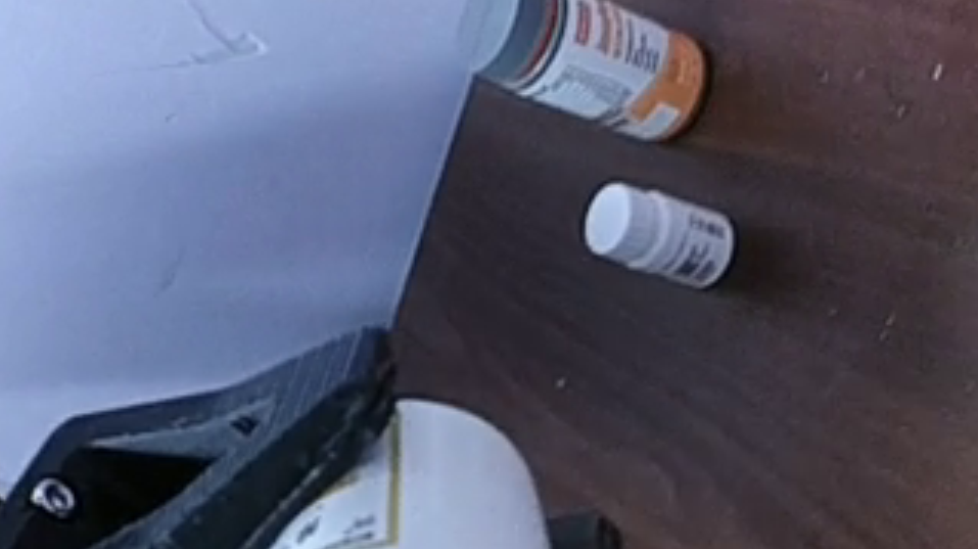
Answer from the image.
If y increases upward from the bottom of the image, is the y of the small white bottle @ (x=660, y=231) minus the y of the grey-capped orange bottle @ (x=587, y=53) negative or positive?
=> negative
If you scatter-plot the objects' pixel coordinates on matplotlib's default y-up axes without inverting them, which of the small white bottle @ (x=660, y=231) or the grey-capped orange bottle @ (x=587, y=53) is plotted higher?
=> the small white bottle
